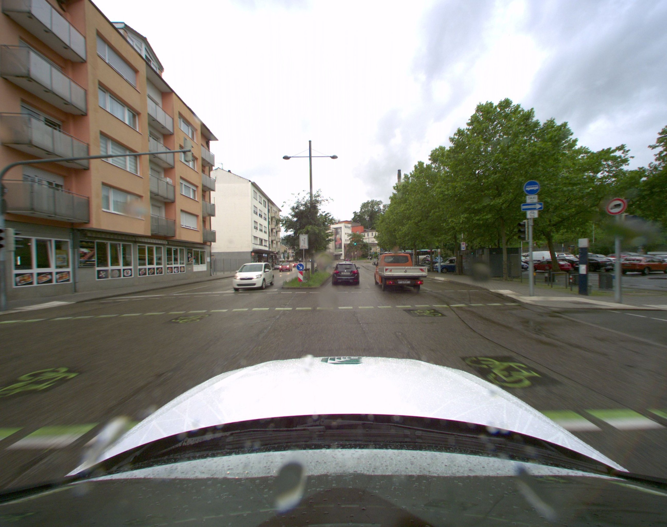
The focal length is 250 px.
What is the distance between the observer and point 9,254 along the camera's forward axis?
1097 centimetres

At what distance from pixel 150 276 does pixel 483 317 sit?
74.9 ft

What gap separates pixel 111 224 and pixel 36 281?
14.5 ft

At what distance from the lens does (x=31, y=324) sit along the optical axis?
691 centimetres

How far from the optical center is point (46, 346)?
4.85 m

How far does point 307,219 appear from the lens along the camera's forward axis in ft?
52.6

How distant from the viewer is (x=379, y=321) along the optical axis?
21.2 feet

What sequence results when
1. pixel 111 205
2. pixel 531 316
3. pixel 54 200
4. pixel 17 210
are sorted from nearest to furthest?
pixel 531 316 → pixel 17 210 → pixel 54 200 → pixel 111 205

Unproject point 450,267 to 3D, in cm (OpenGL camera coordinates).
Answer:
(1364, -61, -3023)

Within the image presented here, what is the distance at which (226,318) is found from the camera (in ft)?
22.2

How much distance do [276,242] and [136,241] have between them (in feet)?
161

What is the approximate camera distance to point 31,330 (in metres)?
6.23

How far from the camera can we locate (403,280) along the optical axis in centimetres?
1173

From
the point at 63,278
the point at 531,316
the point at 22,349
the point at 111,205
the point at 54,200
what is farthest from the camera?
the point at 111,205

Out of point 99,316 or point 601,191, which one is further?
point 601,191

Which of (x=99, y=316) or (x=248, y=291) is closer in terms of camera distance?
(x=99, y=316)

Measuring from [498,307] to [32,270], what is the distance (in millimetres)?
20273

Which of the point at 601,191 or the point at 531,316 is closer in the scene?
the point at 531,316

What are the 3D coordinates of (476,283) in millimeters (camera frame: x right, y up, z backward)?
(8431, -1320, -15149)

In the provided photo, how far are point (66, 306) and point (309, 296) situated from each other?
9.90m

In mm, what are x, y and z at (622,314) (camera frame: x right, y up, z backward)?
(8210, -1491, -7202)

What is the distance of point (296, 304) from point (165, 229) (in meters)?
17.2

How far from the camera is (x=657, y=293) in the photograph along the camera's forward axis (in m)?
12.6
